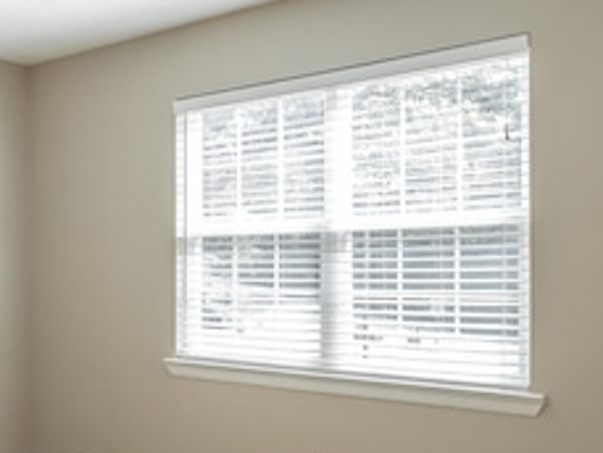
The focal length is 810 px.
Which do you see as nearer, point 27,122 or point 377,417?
point 377,417

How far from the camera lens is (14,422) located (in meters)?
4.53

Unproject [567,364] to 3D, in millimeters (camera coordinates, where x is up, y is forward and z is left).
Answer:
(-510, 3231, -915)

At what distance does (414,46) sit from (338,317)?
116 cm

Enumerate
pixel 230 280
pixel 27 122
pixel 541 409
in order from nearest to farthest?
1. pixel 541 409
2. pixel 230 280
3. pixel 27 122

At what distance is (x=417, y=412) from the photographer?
348 cm

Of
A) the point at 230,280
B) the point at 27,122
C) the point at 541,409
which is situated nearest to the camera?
the point at 541,409

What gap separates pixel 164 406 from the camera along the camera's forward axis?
13.5 feet

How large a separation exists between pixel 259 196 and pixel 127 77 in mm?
1064

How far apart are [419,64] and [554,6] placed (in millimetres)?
497

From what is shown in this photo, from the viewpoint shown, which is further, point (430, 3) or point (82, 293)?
point (82, 293)

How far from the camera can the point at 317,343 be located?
12.3ft

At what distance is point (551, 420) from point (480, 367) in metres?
0.31

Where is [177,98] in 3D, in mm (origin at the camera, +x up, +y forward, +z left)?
(652, 4190, 643)

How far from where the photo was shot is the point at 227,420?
12.9ft

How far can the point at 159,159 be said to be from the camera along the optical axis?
13.9 feet

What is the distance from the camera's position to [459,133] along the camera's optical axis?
11.5 feet

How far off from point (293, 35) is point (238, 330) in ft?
4.57

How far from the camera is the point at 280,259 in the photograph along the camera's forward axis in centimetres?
388

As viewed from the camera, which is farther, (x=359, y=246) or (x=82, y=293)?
(x=82, y=293)

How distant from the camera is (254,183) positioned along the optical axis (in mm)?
3984

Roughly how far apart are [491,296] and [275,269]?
38.1 inches

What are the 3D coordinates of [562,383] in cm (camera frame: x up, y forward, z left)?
(-58, 323, -90)
